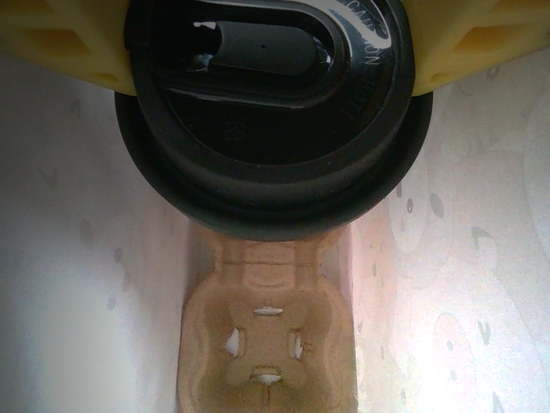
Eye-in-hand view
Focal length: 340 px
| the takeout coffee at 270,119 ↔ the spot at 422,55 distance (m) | 0.04 |
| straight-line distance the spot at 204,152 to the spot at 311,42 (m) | 0.04 |
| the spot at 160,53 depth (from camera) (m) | 0.08 |
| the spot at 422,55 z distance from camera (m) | 0.08 |
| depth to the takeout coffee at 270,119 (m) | 0.08 |
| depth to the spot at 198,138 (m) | 0.08 |
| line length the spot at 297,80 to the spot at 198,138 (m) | 0.03 |
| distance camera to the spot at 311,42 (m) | 0.08 |
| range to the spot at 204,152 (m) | 0.07 |
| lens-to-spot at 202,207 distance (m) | 0.09 |
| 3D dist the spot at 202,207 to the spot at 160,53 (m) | 0.04 |
